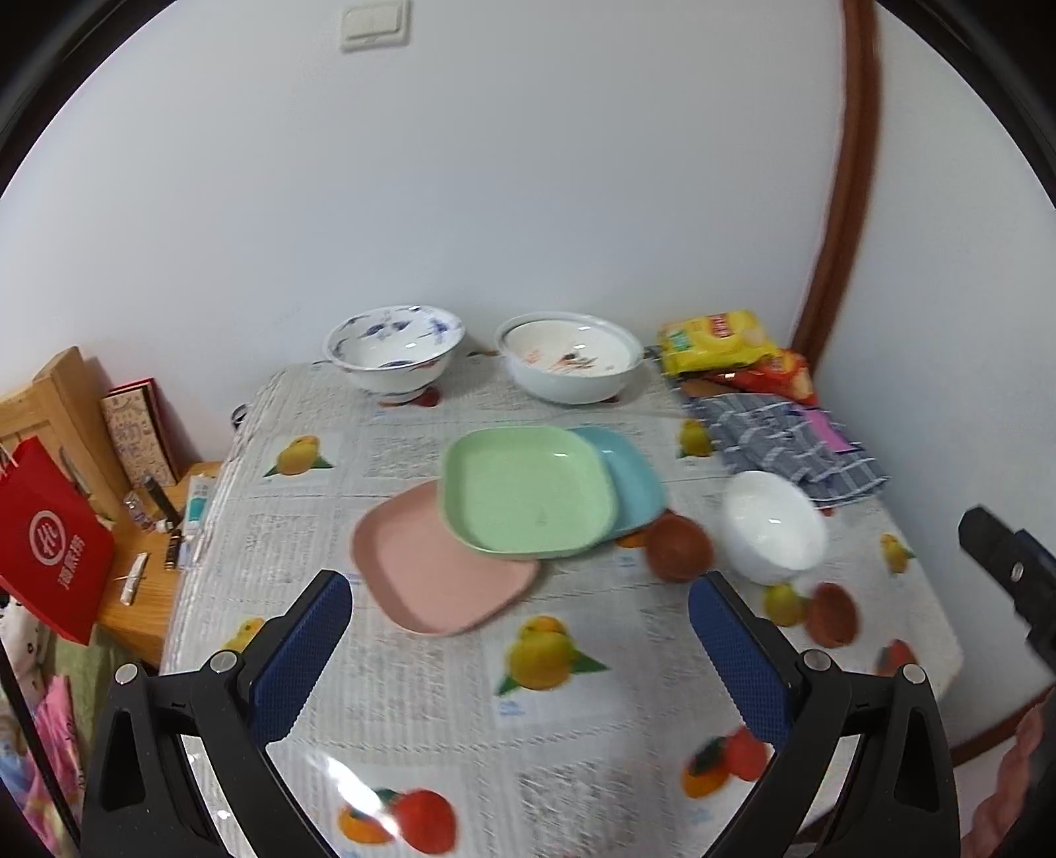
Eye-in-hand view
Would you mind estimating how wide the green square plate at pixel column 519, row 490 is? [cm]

14.6 cm

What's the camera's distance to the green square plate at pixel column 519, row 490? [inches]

14.4 in

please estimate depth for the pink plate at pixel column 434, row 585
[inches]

12.7 in

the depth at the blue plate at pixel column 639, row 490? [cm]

40.8 cm

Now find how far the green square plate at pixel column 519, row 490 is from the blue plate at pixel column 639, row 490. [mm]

132 mm

